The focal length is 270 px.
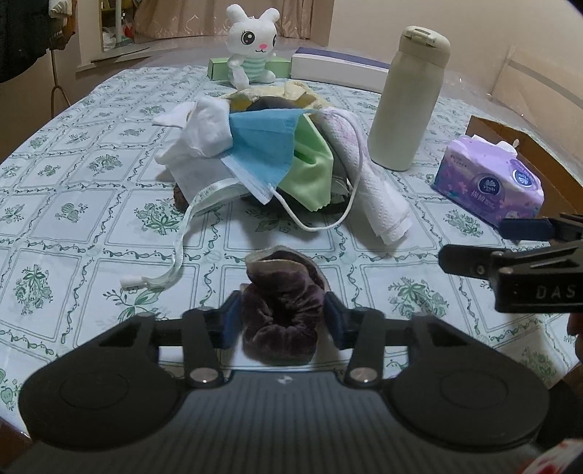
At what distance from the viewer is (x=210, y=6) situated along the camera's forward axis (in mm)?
1456

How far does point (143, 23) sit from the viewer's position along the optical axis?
1448 millimetres

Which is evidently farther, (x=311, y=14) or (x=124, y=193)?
(x=311, y=14)

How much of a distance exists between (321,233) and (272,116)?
99 mm

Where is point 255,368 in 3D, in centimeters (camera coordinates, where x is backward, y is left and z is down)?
(-13.5, 1.6, 7.5)

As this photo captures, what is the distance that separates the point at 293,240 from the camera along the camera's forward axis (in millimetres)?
208

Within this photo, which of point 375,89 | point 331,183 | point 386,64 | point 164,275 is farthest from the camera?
point 386,64

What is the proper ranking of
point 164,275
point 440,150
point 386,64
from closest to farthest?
point 164,275, point 440,150, point 386,64

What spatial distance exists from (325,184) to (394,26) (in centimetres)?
150.8

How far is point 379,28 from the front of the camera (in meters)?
1.09

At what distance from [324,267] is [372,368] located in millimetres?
130

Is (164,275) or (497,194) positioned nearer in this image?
(164,275)

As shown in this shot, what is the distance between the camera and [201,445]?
0.123 feet

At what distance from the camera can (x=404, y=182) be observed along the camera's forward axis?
0.29 meters

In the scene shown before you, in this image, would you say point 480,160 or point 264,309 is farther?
point 480,160

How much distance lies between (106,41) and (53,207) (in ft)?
5.98

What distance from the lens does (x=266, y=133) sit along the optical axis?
193 millimetres

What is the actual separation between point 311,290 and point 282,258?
0.02 metres

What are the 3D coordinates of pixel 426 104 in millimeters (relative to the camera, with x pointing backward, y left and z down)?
(-257, -164, -145)

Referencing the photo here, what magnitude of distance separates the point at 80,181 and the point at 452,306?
0.38 m

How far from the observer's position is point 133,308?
153 mm

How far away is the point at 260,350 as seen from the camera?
133 millimetres

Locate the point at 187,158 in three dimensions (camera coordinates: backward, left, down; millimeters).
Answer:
(-227, 87, -65)
